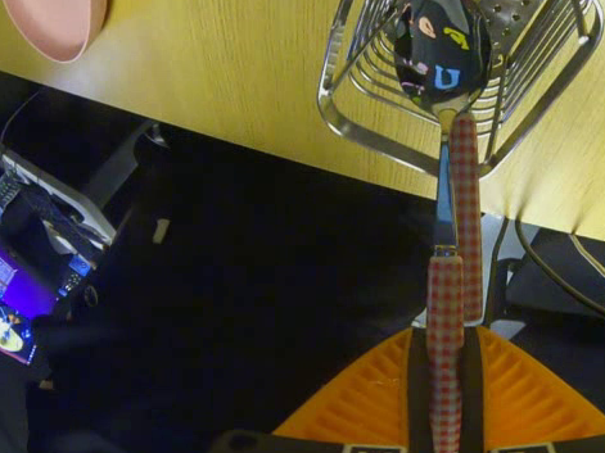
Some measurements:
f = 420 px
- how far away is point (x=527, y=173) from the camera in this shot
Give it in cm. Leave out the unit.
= 26.3
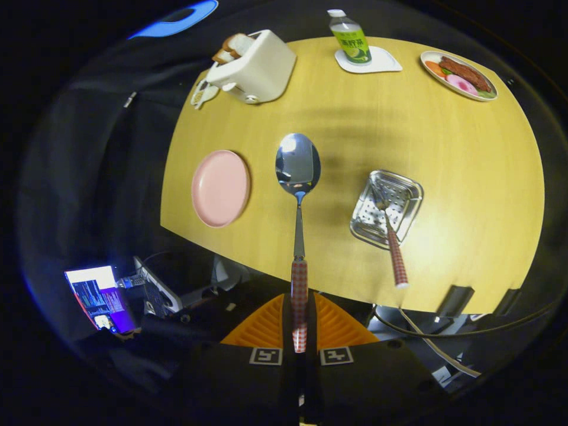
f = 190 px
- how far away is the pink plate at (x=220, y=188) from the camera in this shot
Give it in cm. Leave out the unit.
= 48.5
